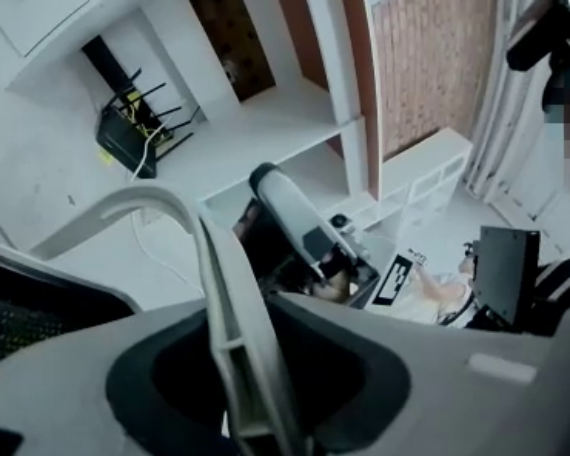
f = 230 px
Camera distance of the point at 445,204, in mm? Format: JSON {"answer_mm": 2188}
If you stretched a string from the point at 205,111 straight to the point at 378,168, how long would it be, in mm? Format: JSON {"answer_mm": 670}
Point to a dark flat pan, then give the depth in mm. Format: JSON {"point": null, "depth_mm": null}
